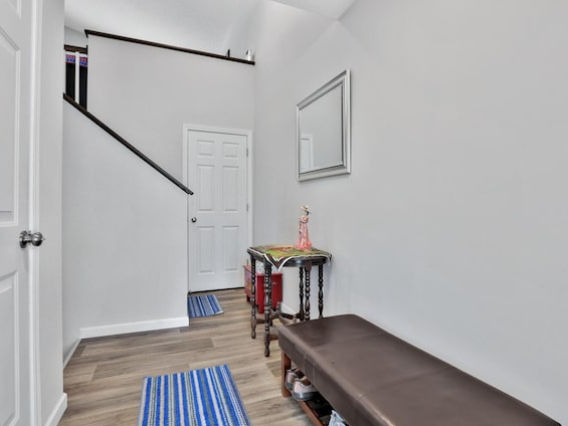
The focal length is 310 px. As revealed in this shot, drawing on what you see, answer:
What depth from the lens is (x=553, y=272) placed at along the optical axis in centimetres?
98

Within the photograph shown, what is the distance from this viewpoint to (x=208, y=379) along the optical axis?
1.97 m

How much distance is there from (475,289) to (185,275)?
7.88ft

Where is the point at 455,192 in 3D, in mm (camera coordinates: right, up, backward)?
(750, 90, -1319)

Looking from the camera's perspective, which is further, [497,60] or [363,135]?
[363,135]

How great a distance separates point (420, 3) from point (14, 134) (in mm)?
1849

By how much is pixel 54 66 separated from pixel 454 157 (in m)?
1.93

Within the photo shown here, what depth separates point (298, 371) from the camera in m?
1.71

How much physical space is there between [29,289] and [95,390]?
0.93 meters

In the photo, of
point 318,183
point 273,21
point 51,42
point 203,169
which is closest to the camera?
point 51,42

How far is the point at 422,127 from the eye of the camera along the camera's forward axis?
1.49 meters

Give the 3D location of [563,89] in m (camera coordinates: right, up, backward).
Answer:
(0.89, 0.39, -0.95)

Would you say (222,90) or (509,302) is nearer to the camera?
(509,302)

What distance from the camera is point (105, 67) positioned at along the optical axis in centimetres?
366

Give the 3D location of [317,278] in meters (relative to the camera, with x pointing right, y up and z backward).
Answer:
(0.27, -0.54, -2.52)

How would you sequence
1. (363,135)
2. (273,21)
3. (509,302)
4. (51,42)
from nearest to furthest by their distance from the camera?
(509,302) → (51,42) → (363,135) → (273,21)

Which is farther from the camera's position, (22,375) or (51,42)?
(51,42)

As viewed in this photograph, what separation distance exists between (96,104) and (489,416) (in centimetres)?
433

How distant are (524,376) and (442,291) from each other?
409 millimetres

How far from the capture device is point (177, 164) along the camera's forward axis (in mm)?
3933

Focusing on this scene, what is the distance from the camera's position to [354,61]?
2.02 metres

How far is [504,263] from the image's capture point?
1.13 m

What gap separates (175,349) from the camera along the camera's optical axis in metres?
2.42
